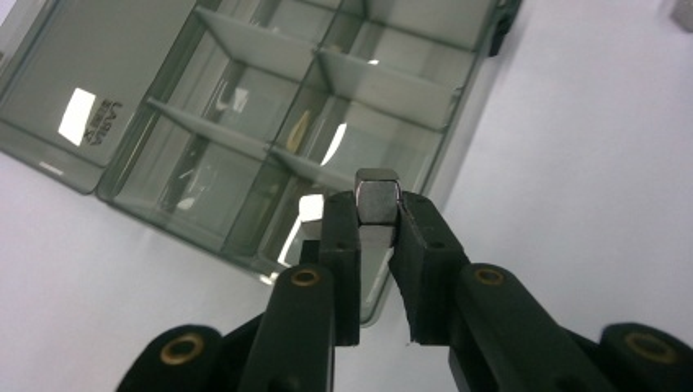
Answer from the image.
Operator: Pixel 30,89 or pixel 585,92, farther from camera?
a. pixel 585,92
b. pixel 30,89
Robot: b
Operator: Pixel 90,62 or pixel 675,221, farther from camera?
a. pixel 90,62
b. pixel 675,221
Robot: a
Operator: The box lid at 105,123 or pixel 656,139, farther from camera?
a. the box lid at 105,123
b. pixel 656,139
Robot: a
Operator: 3.2 in — is pixel 159,126 closer than that to the camera?
a. No
b. Yes
Robot: a
Operator: i need the depth for pixel 352,155
a. 13.2 in
b. 7.3 in
Robot: b
Operator: Please determine how far apart pixel 30,89 and pixel 585,92 are.
a. 23.0 in
b. 6.8 in
c. 3.7 in
d. 12.5 in
Robot: d
Operator: Based on this photo, what's the distance between pixel 90,62 and the box lid at 105,123?
a. 1.7 in
b. 4.5 in
c. 7.2 in
d. 2.8 in
Robot: a
